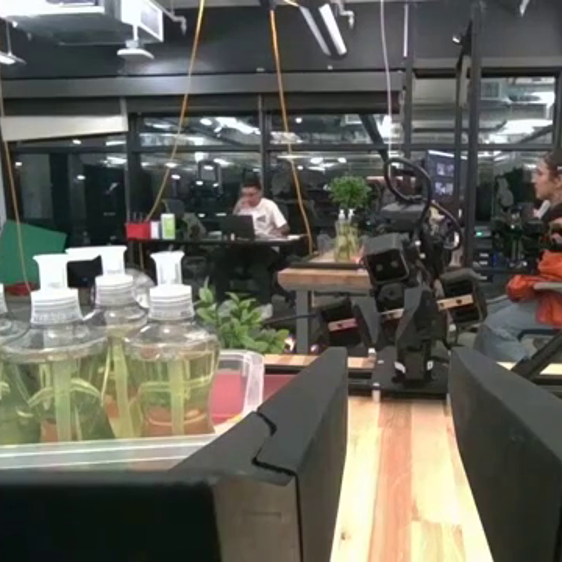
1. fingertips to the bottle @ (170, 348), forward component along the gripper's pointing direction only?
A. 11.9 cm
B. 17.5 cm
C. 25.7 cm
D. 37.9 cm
B
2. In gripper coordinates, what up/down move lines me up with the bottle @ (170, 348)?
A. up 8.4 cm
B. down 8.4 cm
B
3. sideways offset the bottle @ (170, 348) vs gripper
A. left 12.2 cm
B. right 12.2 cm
A
